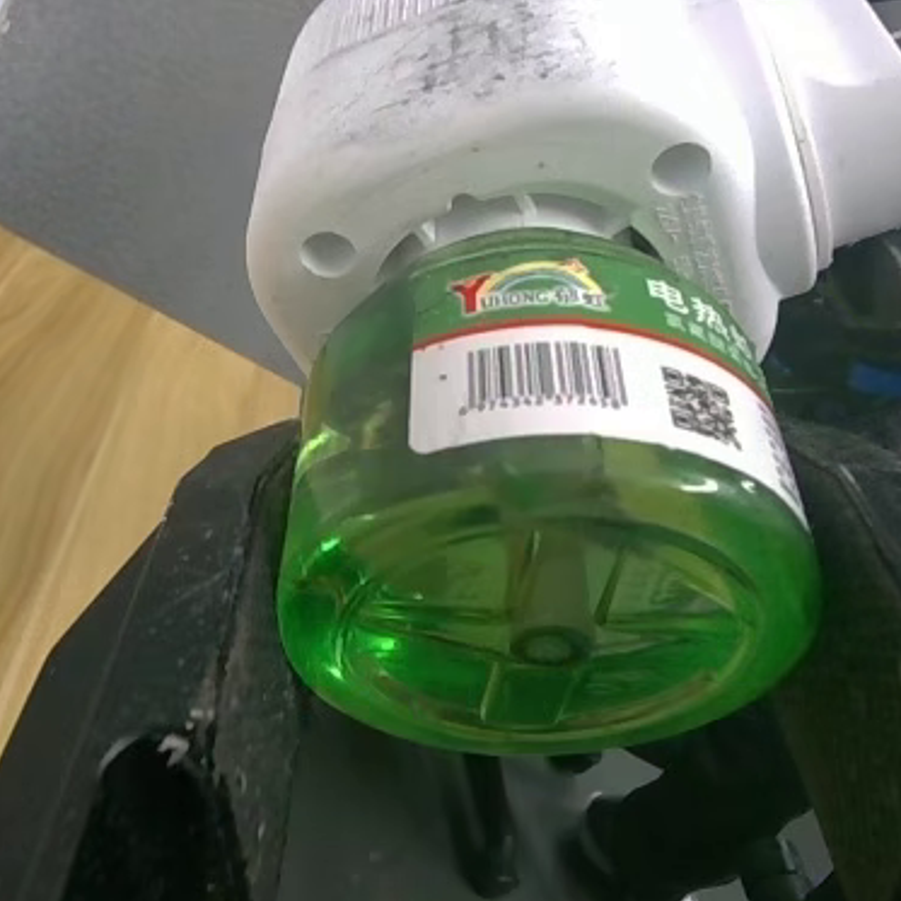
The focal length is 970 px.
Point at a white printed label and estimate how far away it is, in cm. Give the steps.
Pixel: (535, 378)
Edges: (410, 372), (779, 437)
Span in pixels = sqrt((779 - 410)^2 + (437 - 372)^2) = 375 px
Actual span: about 2.8 cm
Distance = focal length * actual span / span in pixels = 970 * 2.8 / 375 = 7.2 cm
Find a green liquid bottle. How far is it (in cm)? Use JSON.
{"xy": [551, 547], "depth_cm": 6.5}
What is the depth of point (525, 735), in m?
0.08
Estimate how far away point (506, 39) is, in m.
0.09
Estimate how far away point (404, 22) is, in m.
0.10
